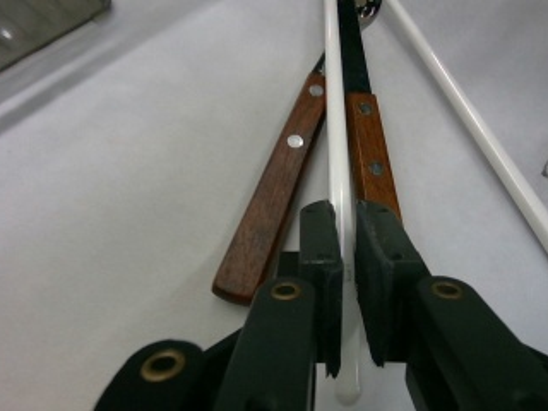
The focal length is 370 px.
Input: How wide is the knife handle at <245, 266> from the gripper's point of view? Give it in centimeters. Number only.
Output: 1.3
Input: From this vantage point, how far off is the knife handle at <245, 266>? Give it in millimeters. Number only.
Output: 120
